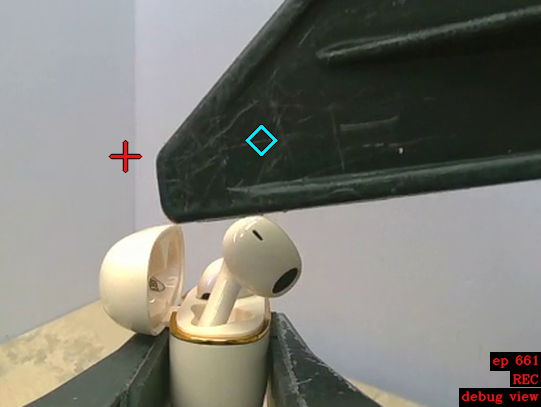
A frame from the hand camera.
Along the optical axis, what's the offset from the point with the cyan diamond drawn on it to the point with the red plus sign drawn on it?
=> 78.8 cm
